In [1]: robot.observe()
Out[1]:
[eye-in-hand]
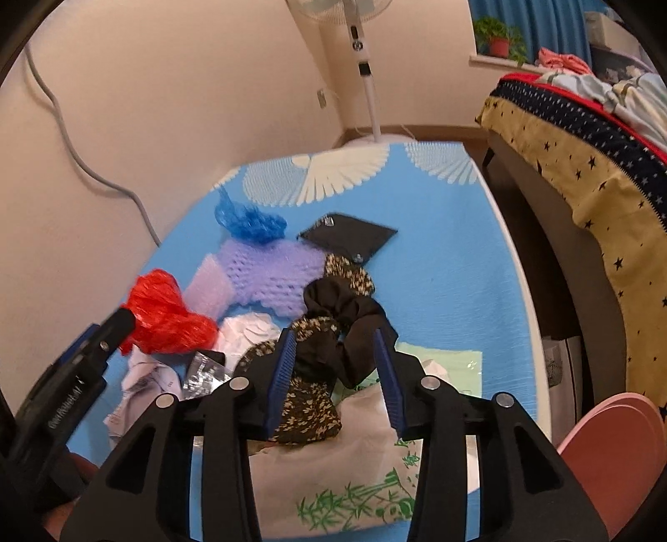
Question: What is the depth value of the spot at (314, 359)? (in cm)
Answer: I'd say 13.7 centimetres.

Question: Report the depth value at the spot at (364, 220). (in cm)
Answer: The camera is 27.1 centimetres from the spot at (364, 220).

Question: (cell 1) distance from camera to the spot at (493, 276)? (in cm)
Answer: Close to 18.1 centimetres.

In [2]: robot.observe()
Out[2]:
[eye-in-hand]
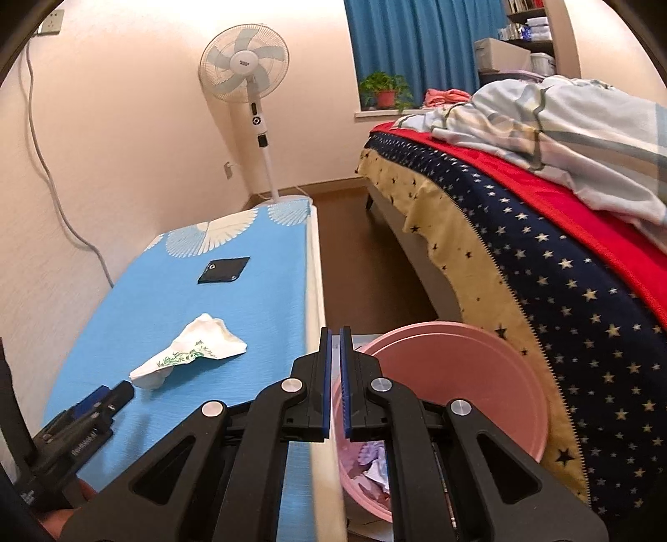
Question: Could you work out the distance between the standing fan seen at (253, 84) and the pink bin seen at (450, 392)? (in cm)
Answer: Around 139.9 centimetres, point to point.

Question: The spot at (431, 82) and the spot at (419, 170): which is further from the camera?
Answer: The spot at (431, 82) is further away.

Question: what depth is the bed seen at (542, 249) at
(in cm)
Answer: It's roughly 19.0 centimetres from the lens.

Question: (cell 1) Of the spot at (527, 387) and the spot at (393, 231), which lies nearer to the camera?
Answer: It's the spot at (527, 387).

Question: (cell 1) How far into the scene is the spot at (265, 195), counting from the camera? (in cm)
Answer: About 37.5 centimetres.

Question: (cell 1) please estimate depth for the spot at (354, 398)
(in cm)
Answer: Depth: 13.2 centimetres.

